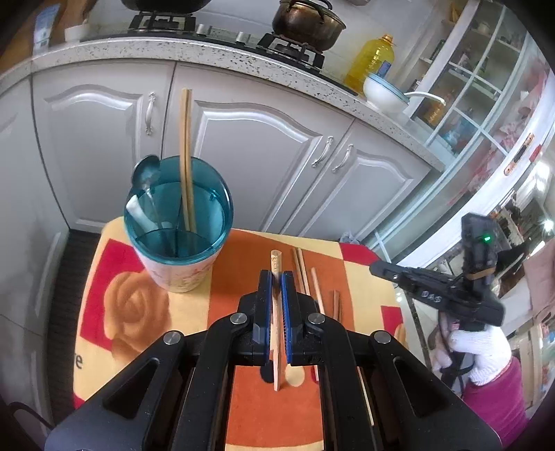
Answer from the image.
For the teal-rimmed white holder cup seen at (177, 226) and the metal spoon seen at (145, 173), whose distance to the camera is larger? the teal-rimmed white holder cup
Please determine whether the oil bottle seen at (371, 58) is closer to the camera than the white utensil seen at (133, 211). no
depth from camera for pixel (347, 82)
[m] around 0.776m
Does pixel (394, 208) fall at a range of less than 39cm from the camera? no
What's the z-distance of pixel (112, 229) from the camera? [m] around 0.274m
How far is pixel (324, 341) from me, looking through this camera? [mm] around 68mm
